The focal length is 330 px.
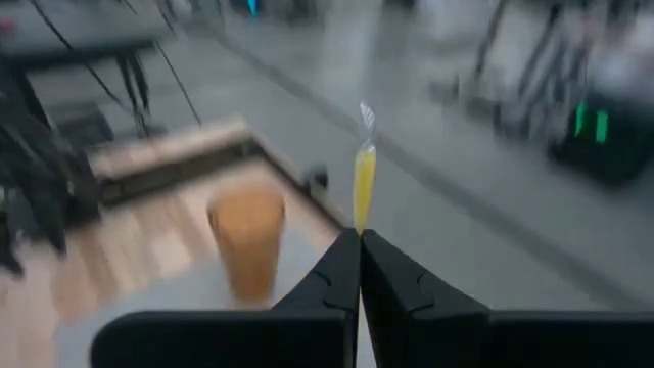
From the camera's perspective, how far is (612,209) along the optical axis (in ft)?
6.609

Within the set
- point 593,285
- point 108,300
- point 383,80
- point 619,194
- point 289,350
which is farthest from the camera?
point 383,80

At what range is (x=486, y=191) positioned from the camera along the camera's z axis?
206.9 centimetres

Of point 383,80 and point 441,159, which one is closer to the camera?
point 441,159

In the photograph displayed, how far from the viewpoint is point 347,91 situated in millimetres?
3013

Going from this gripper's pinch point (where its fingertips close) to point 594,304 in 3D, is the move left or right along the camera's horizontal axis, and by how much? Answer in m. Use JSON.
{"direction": "right", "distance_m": 1.210}

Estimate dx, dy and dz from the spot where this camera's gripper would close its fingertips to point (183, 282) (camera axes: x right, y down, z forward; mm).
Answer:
(-209, 116, 349)

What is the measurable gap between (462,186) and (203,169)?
5.982 ft

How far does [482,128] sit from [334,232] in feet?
8.344

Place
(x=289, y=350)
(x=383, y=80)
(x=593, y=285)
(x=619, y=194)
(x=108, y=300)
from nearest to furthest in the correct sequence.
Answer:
1. (x=289, y=350)
2. (x=108, y=300)
3. (x=593, y=285)
4. (x=619, y=194)
5. (x=383, y=80)

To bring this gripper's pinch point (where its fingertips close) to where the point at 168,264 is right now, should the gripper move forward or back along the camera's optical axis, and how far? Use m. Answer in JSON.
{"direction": "forward", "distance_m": 0.368}

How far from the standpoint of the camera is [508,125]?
8.852ft

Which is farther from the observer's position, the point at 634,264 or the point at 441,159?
the point at 441,159

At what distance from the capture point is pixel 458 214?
189.5cm

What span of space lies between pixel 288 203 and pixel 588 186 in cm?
240.5

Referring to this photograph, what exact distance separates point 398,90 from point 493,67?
88.1 centimetres

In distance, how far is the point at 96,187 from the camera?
0.547m

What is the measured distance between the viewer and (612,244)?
1.788 m

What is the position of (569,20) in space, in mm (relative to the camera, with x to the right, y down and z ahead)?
(1535, -1038, 2068)

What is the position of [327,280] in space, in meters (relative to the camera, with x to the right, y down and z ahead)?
(0.000, 0.020, 0.069)

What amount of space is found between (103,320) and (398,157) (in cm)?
208.8

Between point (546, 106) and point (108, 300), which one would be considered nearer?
point (108, 300)

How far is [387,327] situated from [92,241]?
56.1cm

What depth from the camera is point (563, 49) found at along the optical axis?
211.8 centimetres

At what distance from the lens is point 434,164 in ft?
7.470

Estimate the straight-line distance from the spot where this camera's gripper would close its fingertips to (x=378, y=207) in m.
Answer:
1.817

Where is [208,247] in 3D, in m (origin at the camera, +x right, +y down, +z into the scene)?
(-0.182, 0.096, 0.511)
